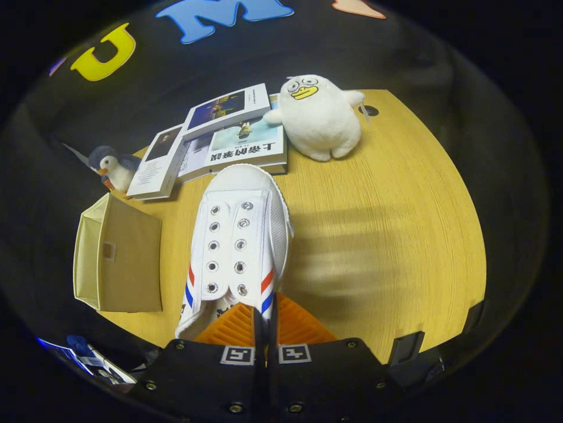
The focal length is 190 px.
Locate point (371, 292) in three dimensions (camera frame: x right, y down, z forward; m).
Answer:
(0.147, 0.145, 0.260)

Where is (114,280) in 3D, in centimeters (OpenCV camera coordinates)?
(-31.9, 15.0, 24.2)

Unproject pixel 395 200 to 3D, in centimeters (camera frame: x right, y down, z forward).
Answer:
(21.3, -2.5, 31.4)

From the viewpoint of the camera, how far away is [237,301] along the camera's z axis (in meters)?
0.12

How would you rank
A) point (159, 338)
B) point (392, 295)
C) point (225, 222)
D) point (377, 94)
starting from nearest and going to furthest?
point (225, 222) → point (392, 295) → point (159, 338) → point (377, 94)

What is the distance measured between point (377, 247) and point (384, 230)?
0.120ft

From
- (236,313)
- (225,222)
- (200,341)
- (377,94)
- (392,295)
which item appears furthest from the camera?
(377,94)

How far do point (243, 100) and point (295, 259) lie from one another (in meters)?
0.43

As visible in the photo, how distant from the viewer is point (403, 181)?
325 mm

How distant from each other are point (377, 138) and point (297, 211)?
11.02 inches

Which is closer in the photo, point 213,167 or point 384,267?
point 384,267

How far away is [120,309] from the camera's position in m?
0.22

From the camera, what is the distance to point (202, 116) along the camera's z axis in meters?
0.42

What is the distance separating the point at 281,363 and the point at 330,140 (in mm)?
345

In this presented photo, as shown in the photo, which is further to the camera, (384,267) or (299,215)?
(299,215)

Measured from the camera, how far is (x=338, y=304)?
26.5 centimetres

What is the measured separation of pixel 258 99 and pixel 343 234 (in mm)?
388

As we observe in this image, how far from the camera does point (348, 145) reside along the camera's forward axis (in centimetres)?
32.8

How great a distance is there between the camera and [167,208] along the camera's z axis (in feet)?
1.48

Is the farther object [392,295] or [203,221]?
[392,295]

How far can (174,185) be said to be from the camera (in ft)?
1.56

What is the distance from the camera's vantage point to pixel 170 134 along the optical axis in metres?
0.49

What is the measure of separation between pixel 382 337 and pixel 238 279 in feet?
0.94
